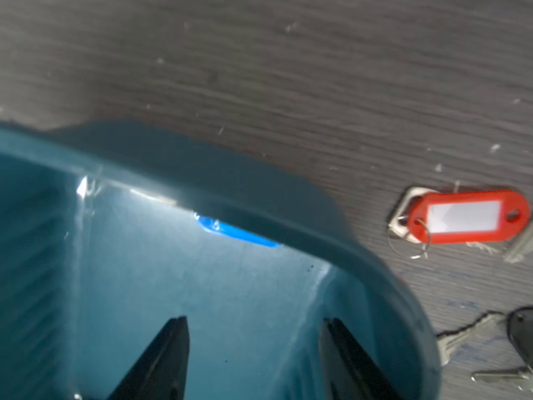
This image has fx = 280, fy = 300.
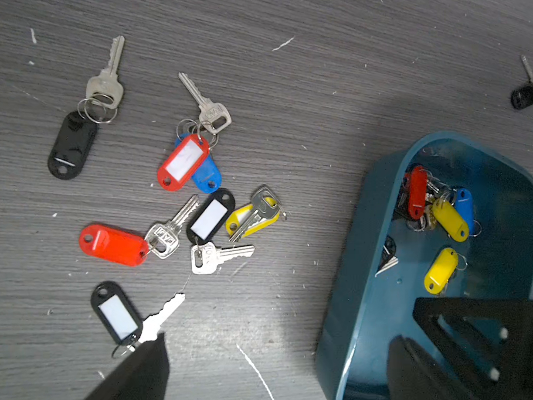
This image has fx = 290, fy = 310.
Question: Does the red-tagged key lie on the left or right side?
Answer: Left

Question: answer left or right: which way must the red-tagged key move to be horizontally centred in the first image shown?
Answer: Left

